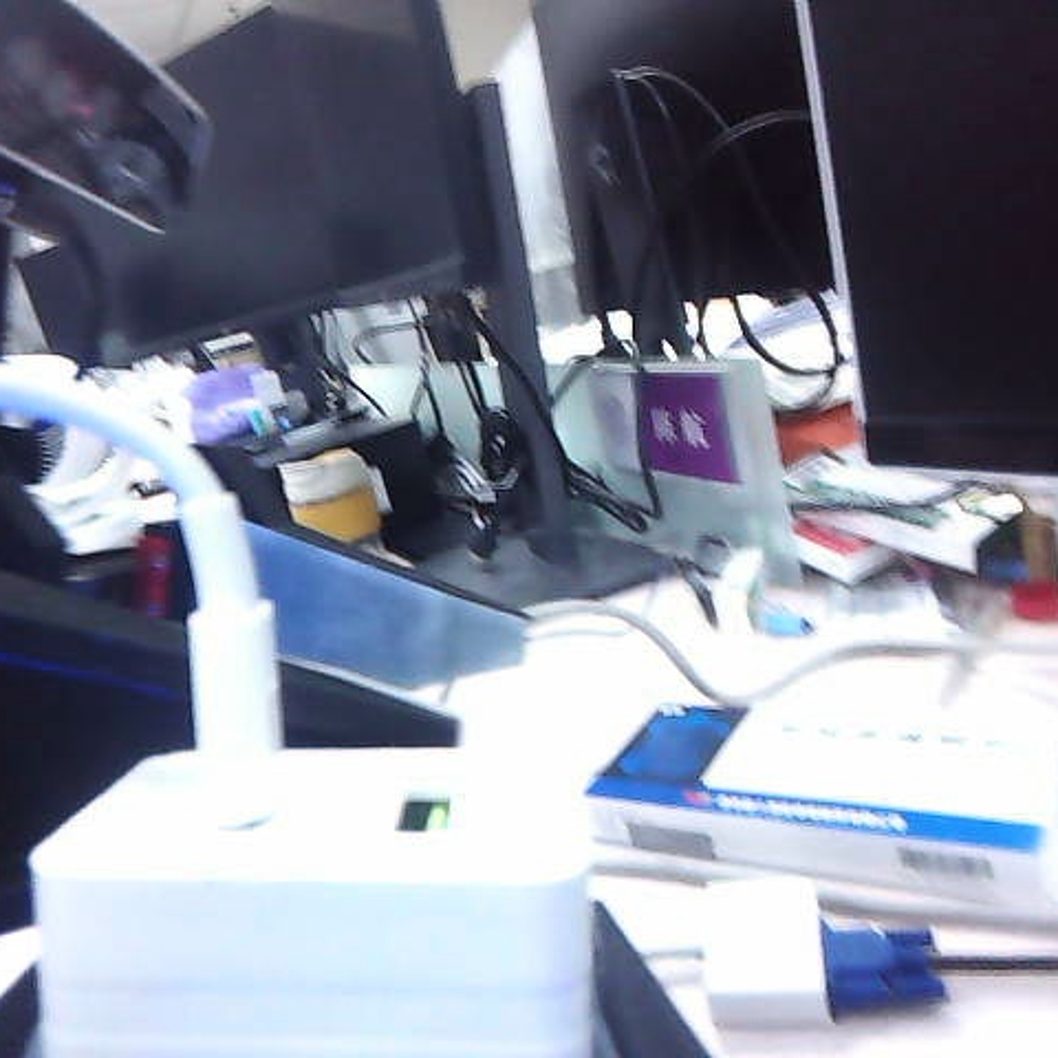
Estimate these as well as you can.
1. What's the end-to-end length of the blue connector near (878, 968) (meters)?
0.04 m
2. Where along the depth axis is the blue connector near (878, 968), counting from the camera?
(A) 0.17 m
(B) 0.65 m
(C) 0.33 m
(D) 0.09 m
C
